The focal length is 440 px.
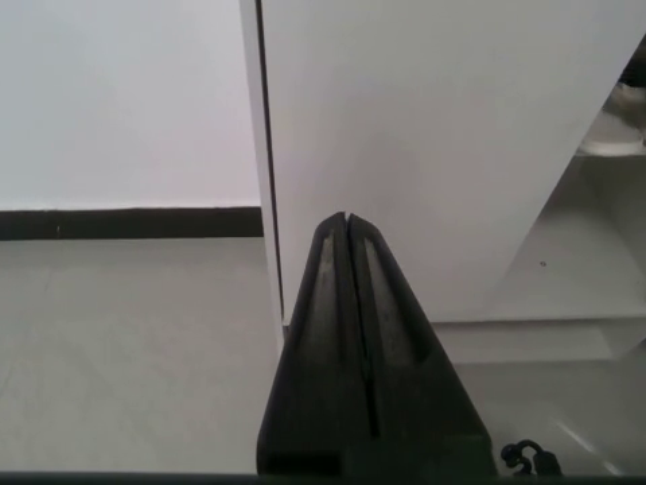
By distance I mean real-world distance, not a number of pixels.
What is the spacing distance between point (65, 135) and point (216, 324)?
0.338m

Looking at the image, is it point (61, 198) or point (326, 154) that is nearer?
point (326, 154)

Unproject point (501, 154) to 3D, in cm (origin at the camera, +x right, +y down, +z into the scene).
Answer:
(13.3, -6.6, 33.5)

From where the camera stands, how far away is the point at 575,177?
0.666 m

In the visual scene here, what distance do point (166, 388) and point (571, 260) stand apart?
0.567 metres

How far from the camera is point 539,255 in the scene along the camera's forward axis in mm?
581

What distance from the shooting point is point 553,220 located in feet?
2.019

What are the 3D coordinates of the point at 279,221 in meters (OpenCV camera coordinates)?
(-0.038, -0.018, 0.371)

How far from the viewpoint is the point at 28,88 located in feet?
1.783

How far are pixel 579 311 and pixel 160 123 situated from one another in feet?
1.918

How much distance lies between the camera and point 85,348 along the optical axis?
623mm

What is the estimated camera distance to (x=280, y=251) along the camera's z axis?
0.399 m

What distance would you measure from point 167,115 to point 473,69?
0.428 meters

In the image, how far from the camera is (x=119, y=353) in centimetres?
62.1

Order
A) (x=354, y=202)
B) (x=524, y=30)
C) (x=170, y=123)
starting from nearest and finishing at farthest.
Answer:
(x=524, y=30) → (x=354, y=202) → (x=170, y=123)

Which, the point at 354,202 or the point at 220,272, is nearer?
the point at 354,202

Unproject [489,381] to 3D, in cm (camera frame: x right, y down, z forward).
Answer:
(23.4, 19.8, 62.6)

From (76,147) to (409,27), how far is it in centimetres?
52.8

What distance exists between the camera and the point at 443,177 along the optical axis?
349 mm

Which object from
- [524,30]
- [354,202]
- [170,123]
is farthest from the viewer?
[170,123]

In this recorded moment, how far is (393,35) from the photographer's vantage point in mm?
263

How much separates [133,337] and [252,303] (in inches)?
7.06
